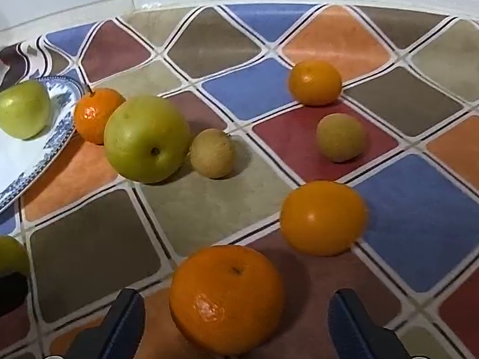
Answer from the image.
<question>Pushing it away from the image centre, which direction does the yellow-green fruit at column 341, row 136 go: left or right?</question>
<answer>Right.</answer>
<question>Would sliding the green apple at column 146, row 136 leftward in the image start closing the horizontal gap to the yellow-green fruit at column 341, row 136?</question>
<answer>No.</answer>
